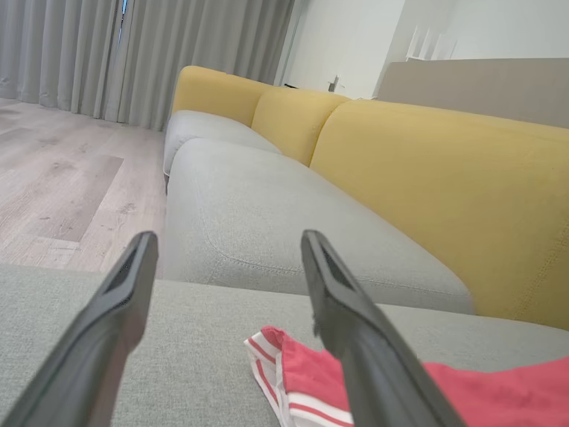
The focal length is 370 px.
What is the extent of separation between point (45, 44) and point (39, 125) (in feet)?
3.475

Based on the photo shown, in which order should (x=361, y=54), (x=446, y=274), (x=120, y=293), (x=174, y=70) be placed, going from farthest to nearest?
1. (x=174, y=70)
2. (x=361, y=54)
3. (x=446, y=274)
4. (x=120, y=293)

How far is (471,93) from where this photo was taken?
1.345 metres

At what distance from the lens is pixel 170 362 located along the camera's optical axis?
0.849 feet

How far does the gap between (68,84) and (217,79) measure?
4.981 feet

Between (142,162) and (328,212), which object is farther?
(142,162)

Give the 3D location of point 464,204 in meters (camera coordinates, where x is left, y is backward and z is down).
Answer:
(-0.397, -0.881, -0.020)

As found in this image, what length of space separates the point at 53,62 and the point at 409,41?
288.4cm

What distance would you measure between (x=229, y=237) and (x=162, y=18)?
126.54 inches

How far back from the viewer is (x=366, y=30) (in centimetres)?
207.5

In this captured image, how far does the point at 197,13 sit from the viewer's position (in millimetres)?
3178

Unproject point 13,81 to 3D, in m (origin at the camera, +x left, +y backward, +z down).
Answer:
(2.389, -2.860, -1.181)

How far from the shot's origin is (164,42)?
3.164 meters

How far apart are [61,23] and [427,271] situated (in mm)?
3509

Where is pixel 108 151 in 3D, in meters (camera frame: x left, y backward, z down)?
(1.112, -2.163, -0.395)

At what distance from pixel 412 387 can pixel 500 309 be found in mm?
814

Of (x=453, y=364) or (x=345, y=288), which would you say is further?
(x=453, y=364)

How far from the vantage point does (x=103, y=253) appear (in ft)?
3.471

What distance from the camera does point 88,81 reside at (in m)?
3.057

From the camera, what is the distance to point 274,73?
11.753 feet

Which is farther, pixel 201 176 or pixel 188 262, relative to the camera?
pixel 201 176

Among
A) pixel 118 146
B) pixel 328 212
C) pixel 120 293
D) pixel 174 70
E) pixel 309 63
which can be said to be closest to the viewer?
pixel 120 293

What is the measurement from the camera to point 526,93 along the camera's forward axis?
1149 millimetres
